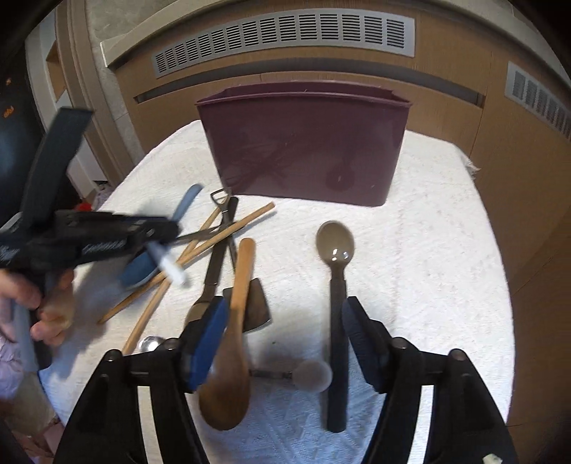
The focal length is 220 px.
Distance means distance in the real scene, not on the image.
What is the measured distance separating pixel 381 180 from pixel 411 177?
9.3 centimetres

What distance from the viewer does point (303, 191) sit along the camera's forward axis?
20.9 centimetres

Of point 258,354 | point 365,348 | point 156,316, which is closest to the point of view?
point 365,348

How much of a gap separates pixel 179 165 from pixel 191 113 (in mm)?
278

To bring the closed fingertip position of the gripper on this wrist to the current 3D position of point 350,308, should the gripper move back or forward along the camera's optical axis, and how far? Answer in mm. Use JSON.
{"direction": "back", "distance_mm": 30}

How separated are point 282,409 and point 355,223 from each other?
16.2cm

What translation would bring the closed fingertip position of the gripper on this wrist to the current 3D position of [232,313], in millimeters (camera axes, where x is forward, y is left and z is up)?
(4, 34, -9)

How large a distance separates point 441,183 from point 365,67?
24.8cm

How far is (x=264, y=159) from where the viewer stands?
0.19m

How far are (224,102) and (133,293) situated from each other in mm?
183

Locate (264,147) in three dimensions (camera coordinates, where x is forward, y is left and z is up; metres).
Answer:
(0.178, 0.017, 0.083)

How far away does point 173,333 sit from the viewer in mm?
142

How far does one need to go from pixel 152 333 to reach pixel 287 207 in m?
0.17

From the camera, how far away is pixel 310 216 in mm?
203

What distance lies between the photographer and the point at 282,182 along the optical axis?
0.677 ft

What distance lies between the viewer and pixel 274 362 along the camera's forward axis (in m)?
0.13

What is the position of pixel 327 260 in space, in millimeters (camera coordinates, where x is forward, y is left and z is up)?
(170, -34, -14)

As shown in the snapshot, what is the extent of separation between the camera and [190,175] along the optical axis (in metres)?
0.28

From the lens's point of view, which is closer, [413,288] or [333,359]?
[333,359]

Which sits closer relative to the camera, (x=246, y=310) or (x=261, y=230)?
(x=246, y=310)

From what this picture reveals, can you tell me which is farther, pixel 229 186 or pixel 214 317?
pixel 229 186

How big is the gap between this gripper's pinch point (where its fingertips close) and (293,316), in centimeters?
2.2

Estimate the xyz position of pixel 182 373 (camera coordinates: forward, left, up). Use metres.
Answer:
(0.062, 0.037, -0.047)

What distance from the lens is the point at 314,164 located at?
182 millimetres

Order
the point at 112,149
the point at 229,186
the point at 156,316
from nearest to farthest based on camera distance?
the point at 156,316 → the point at 229,186 → the point at 112,149

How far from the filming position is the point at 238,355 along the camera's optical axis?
0.11 metres

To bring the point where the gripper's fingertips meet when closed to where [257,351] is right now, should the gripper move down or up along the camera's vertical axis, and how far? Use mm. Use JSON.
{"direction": "down", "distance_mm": 35}
